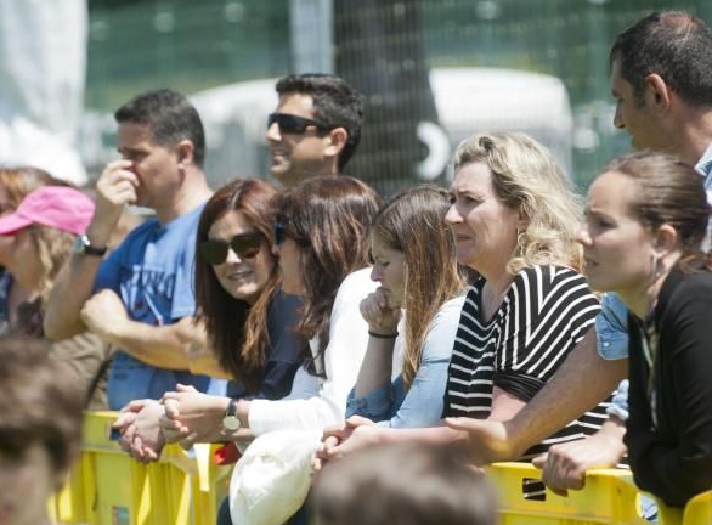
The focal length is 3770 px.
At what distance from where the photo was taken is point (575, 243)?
9.43 m

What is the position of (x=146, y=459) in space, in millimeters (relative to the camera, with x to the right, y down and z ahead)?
(-629, 593, 11312)

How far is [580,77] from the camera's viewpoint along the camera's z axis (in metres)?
20.9

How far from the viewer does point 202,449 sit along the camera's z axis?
11066mm

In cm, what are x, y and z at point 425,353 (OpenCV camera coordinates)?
(17, 22, 937)

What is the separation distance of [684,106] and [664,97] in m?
0.06

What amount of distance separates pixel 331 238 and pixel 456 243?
3.92ft

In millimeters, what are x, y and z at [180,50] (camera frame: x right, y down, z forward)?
(-1584, -1913, 34043)

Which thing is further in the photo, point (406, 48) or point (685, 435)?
point (406, 48)

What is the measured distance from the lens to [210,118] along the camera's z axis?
2835cm

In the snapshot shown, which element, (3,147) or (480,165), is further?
(3,147)

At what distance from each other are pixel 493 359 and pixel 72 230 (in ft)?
15.7

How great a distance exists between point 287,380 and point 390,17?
10144 mm

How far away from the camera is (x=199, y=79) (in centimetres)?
3439

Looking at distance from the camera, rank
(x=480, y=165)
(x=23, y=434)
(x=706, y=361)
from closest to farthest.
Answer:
(x=23, y=434) < (x=706, y=361) < (x=480, y=165)

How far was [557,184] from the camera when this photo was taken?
9.55 metres

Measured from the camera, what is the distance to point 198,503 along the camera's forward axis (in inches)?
439

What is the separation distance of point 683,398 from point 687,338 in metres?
0.13

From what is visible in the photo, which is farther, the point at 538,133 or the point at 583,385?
the point at 538,133

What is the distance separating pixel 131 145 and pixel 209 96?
1624cm

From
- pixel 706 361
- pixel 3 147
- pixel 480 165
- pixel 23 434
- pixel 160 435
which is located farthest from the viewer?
pixel 3 147

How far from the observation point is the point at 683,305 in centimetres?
749

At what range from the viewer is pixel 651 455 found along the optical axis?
7685 mm
